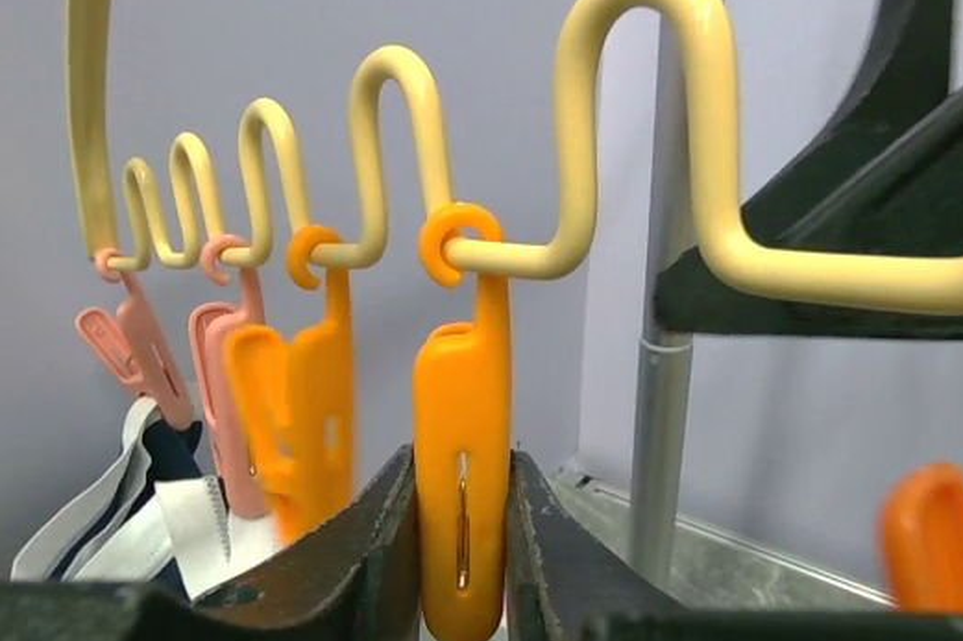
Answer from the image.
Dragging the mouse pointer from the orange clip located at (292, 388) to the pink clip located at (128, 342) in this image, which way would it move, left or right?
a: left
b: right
a
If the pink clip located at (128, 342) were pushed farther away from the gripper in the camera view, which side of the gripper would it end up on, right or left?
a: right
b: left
b
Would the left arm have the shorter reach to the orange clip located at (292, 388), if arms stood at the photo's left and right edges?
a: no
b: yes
b
